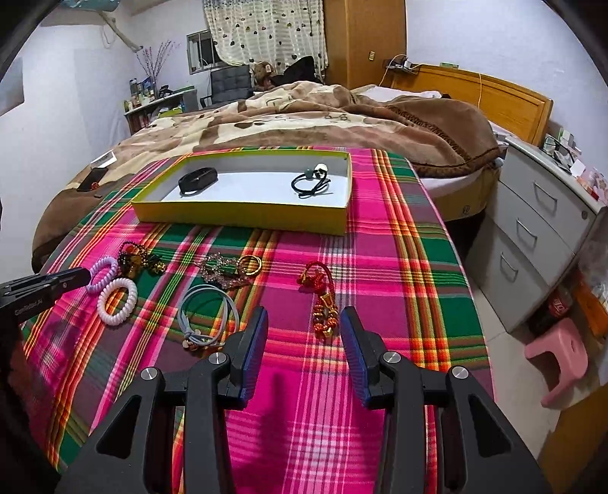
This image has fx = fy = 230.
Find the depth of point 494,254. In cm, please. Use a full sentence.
Along the camera's viewing axis, point 494,254 is 64.9 centimeters out.
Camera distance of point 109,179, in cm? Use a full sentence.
The camera is separated from point 109,179 by 58.6 centimeters.
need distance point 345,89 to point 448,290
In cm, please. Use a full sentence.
Taking depth into account, point 345,89 and point 448,290 are 142.5 centimeters apart.
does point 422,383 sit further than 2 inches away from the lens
yes
